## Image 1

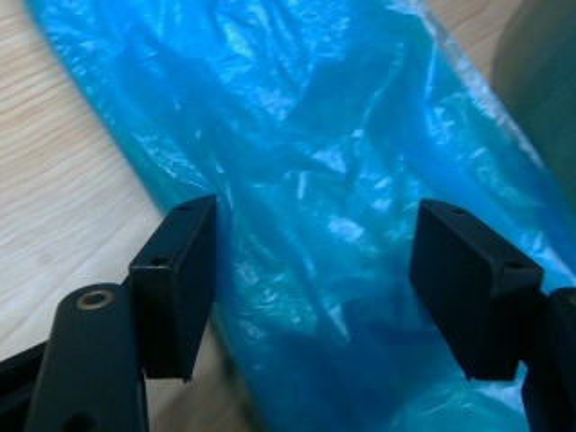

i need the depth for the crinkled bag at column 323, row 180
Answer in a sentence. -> Along the camera's viewing axis, the crinkled bag at column 323, row 180 is 10.4 centimeters out.
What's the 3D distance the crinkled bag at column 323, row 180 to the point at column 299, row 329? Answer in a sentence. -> The straight-line distance between the crinkled bag at column 323, row 180 and the point at column 299, row 329 is 3.9 centimeters.
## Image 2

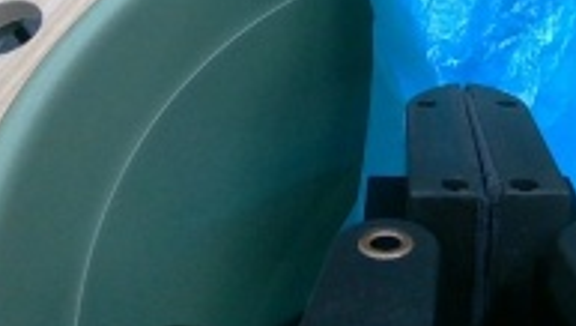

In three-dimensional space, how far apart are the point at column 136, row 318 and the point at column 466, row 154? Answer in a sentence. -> Between the point at column 136, row 318 and the point at column 466, row 154, the distance is 10.8 centimeters.
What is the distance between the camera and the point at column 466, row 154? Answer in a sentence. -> The camera sees the point at column 466, row 154 at a depth of 8.9 centimeters.
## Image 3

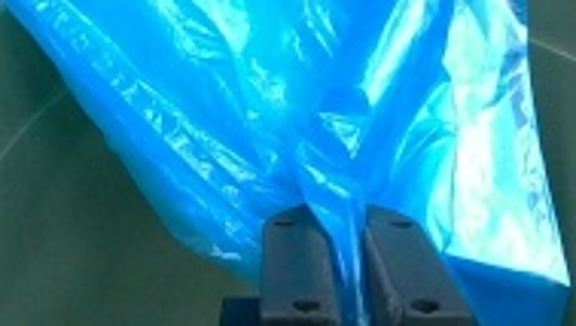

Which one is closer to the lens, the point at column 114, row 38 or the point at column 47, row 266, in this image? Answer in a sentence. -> In the depth comparison of the point at column 114, row 38 and the point at column 47, row 266, the closer one is the point at column 114, row 38.
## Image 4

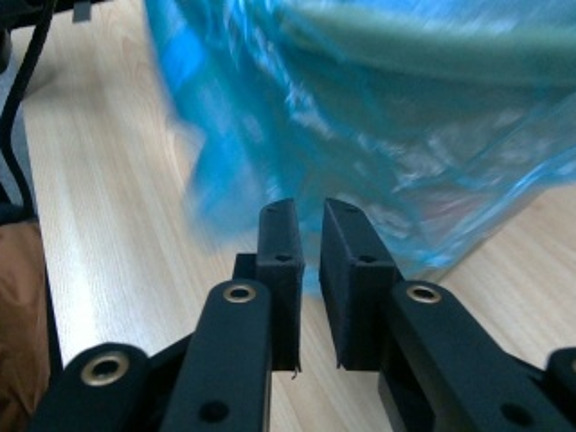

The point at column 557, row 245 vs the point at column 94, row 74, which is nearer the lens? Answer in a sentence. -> In the depth comparison of the point at column 557, row 245 and the point at column 94, row 74, the closer one is the point at column 557, row 245.
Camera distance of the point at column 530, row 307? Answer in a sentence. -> Along the camera's viewing axis, the point at column 530, row 307 is 25.8 centimeters out.
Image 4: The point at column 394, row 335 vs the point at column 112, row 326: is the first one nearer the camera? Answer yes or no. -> yes
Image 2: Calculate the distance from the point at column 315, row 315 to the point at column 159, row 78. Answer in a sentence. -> The segment joining the point at column 315, row 315 and the point at column 159, row 78 has a length of 11.4 centimeters.
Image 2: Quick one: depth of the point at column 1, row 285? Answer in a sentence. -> Looking through the camera, the point at column 1, row 285 is about 12.7 centimeters away.
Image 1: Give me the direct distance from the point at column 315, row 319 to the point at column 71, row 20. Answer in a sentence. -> Measured point to point, the point at column 315, row 319 and the point at column 71, row 20 are 10.4 centimeters apart.
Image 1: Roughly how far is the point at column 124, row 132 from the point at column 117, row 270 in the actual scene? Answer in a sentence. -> From the point at column 124, row 132 to the point at column 117, row 270 it is 3.9 centimeters.
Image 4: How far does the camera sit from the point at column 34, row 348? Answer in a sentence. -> The point at column 34, row 348 appears at a camera distance of 28.6 centimeters.
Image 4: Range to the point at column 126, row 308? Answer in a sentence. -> The camera's distance to the point at column 126, row 308 comes out to 25.3 centimeters.
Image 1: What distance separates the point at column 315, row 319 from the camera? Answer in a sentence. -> The depth of the point at column 315, row 319 is 9.2 centimeters.
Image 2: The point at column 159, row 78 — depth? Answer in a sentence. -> The depth of the point at column 159, row 78 is 16.7 centimeters.
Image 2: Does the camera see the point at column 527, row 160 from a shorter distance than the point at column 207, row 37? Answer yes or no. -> yes
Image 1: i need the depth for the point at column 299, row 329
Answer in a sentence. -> Relative to the camera, the point at column 299, row 329 sits at a depth of 9.0 centimeters.
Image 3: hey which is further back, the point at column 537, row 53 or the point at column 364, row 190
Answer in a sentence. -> Given the point at column 537, row 53 and the point at column 364, row 190, the farther one from the lens is the point at column 537, row 53.
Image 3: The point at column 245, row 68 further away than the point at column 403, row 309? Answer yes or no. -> yes
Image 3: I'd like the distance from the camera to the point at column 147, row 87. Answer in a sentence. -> The point at column 147, row 87 is at a depth of 13.5 centimeters.
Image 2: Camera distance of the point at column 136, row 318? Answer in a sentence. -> From where the picture was taken, the point at column 136, row 318 is about 16.9 centimeters away.
